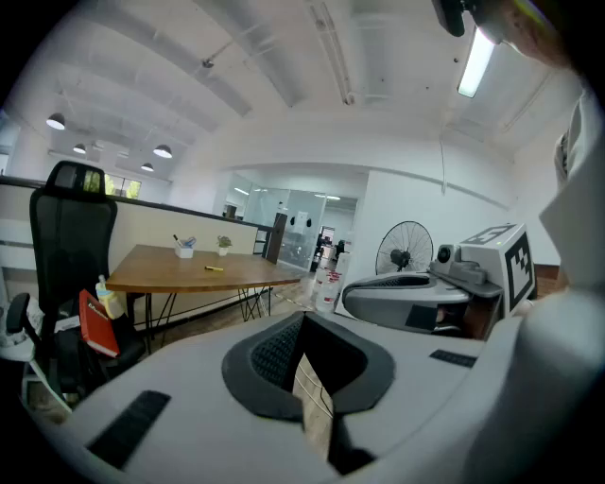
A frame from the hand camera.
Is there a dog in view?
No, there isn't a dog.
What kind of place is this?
It looks like an indoor office or workspace with white walls and a high ceiling.
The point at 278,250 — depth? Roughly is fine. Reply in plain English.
Looking through the camera, the point at 278,250 is about 2.4 m away.
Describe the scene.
A fisheye view shows a bright workspace with a pale grey surface in the foreground that has a dark, padded opening. A wooden table with a small potted plant stands behind it, with a black mesh office chair to the left. On the right are a round fan, a similar pale grey object and a white box with black square markers.
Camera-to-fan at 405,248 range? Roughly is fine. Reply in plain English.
The distance between the lens and the fan at 405,248 is 1.5 m.
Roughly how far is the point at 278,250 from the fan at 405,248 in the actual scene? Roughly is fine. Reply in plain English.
The Euclidean distance from the point at 278,250 to the fan at 405,248 measures 1.9 m.
